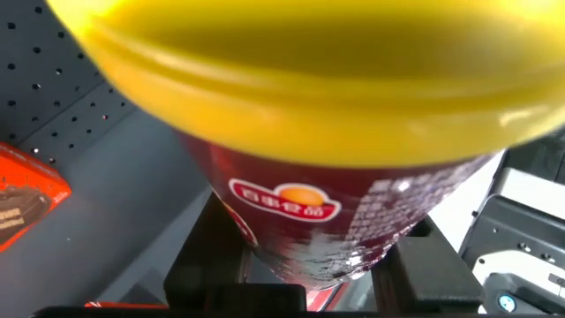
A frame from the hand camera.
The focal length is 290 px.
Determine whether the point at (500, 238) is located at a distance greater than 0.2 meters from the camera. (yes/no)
Yes.
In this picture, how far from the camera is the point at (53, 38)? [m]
0.263 meters.
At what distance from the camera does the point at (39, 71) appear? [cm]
26.9 centimeters.
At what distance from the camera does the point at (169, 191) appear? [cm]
31.2 centimeters.
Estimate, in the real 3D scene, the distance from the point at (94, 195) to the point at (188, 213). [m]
0.110 meters.
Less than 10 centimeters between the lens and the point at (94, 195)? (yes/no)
No.
